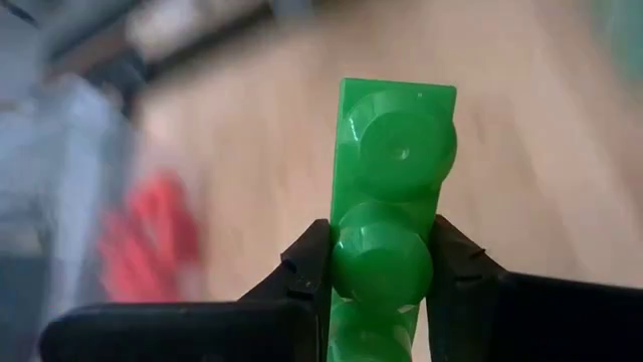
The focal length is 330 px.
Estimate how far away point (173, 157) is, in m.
0.44
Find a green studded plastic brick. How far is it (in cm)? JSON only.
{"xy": [396, 131], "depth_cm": 8.0}
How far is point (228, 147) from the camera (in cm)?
39.7
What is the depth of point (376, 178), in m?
0.08
